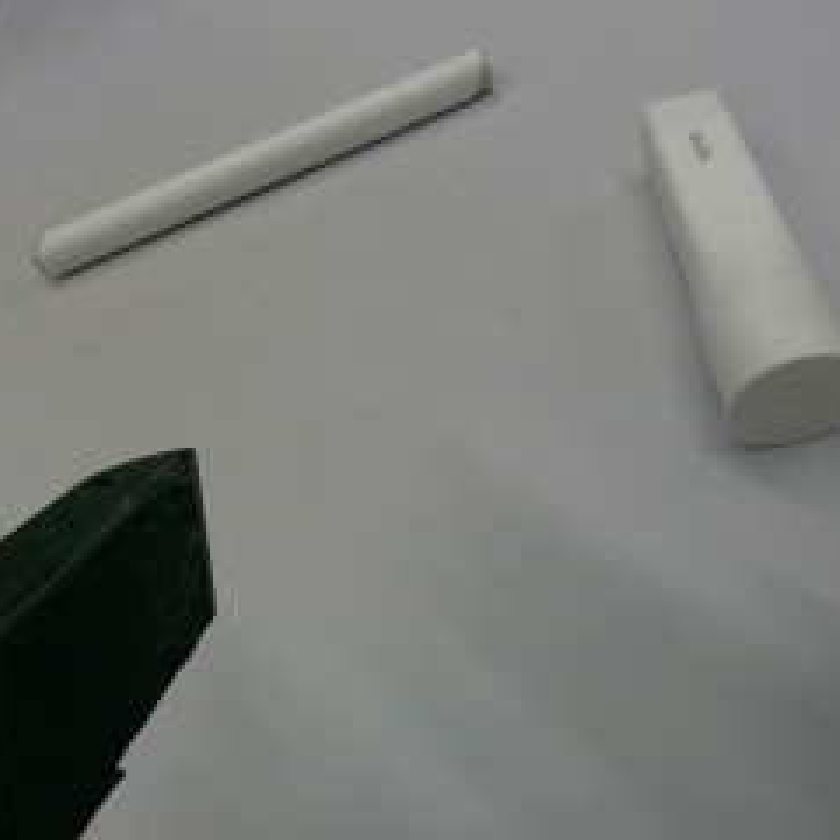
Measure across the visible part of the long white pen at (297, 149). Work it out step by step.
Physical size: about 14.6 cm
Edge pixels: (37, 262), (490, 67)
Size in pixels = sqrt((490 - 37)^2 + (262 - 67)^2) = 493 px
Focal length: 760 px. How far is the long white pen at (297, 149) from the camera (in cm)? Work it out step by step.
Distance = focal length * physical size / size in pixels = 760 * 14.6 / 493 = 22.5 cm
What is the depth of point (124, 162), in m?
0.259
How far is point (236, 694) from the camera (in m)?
0.137
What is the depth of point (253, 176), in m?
0.228
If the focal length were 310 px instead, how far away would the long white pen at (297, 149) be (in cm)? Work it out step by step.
Distance = focal length * physical size / size in pixels = 310 * 14.6 / 493 = 9.2 cm
